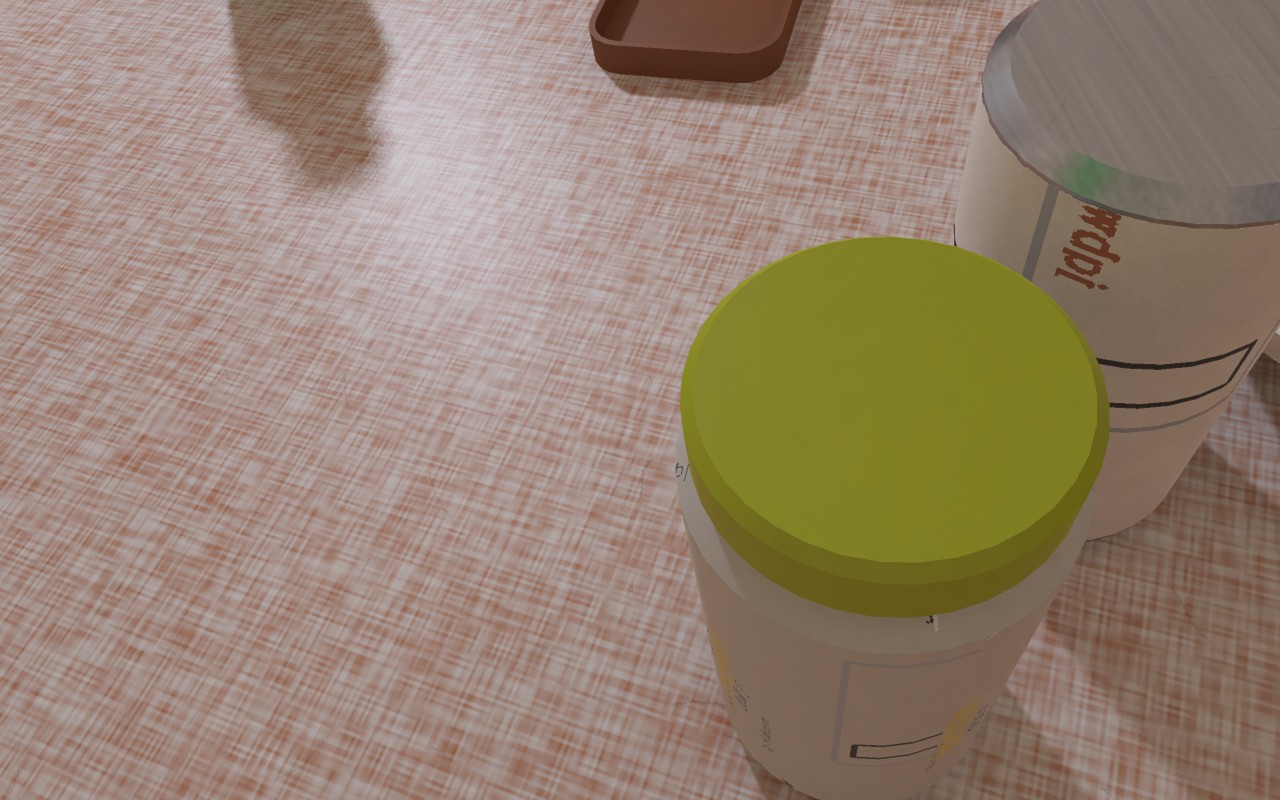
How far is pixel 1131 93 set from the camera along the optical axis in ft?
0.529

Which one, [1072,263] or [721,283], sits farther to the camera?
[721,283]

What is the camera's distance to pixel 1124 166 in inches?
6.01

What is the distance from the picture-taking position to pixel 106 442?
30.7 centimetres

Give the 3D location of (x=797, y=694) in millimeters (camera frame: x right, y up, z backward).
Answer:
(26, -48, -158)

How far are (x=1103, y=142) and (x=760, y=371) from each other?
0.072 m

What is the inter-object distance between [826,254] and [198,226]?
290 mm

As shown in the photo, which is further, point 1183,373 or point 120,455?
point 120,455

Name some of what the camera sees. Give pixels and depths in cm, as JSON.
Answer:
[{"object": "jar", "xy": [881, 501], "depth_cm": 12.2}]

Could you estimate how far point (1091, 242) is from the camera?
16.1 cm

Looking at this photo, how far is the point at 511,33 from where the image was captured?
15.70 inches

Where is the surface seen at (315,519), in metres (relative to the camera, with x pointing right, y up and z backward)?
(-0.094, -0.035, -0.280)

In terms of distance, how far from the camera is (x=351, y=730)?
9.61 inches

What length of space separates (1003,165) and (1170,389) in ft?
0.189

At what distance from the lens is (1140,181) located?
151mm

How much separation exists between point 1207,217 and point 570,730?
0.574 feet

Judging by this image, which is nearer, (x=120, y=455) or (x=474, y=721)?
(x=474, y=721)

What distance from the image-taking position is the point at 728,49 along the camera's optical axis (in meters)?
0.353
